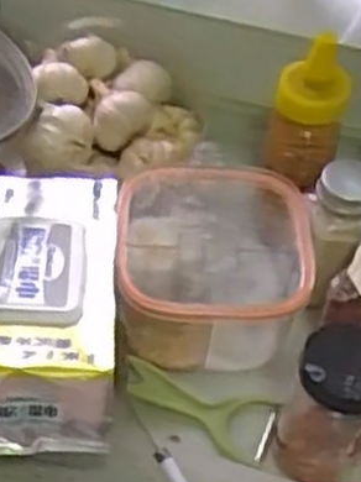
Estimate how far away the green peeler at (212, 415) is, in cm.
64.7
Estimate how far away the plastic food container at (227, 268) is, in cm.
68.7
